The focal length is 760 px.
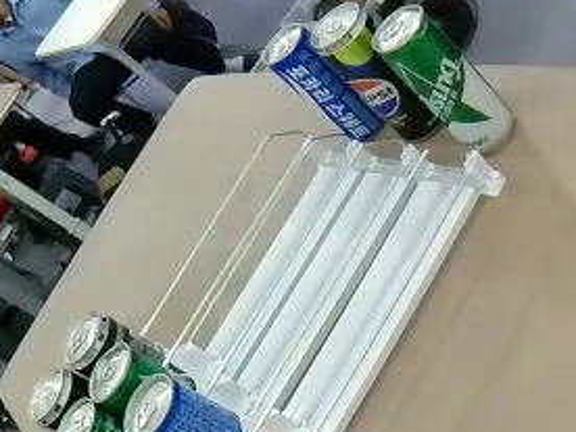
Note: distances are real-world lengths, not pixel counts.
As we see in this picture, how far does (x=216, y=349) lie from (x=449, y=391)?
0.917 ft

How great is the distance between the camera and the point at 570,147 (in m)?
0.57

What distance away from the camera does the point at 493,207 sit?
59.8 centimetres

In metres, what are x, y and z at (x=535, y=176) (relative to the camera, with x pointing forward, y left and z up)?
(0.585, -0.197, 0.035)

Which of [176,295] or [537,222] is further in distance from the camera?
[176,295]

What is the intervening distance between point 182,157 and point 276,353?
1.518 feet

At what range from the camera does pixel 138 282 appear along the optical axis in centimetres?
94.5

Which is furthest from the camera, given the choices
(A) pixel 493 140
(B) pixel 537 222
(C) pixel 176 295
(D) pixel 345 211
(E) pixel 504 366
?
(C) pixel 176 295

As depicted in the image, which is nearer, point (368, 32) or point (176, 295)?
point (368, 32)

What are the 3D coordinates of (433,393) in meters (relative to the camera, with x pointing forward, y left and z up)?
(0.533, -0.107, -0.125)

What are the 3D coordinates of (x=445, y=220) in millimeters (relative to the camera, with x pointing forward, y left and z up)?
(616, -129, -1)

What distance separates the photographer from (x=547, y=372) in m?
0.48

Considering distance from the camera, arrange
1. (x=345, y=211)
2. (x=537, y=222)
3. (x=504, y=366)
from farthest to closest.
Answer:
(x=345, y=211)
(x=537, y=222)
(x=504, y=366)

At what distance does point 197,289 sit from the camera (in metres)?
0.84

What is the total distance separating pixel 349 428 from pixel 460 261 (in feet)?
0.51

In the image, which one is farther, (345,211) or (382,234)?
(345,211)

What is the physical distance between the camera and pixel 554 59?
2036 mm

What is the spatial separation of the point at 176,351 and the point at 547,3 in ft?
6.26

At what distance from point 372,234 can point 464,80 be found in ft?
0.53

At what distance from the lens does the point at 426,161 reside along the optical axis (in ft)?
2.16

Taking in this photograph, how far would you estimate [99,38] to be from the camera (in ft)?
6.57

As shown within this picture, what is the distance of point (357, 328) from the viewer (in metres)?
0.61

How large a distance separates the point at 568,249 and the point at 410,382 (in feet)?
0.50
